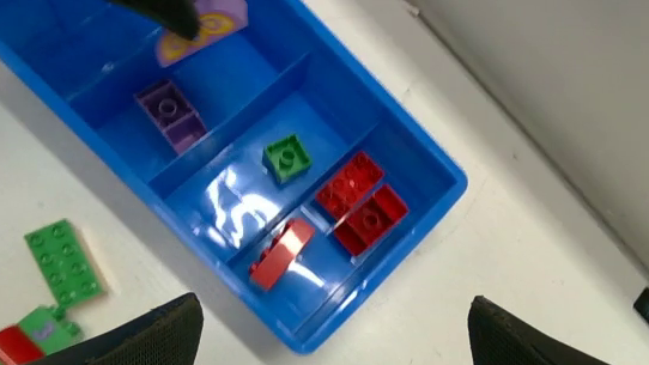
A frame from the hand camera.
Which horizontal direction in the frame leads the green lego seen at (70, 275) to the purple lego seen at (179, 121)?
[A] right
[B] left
[A] right
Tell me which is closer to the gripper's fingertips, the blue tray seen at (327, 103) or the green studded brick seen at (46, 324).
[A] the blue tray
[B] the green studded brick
[B] the green studded brick
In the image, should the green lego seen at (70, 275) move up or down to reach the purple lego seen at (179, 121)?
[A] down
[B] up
[B] up
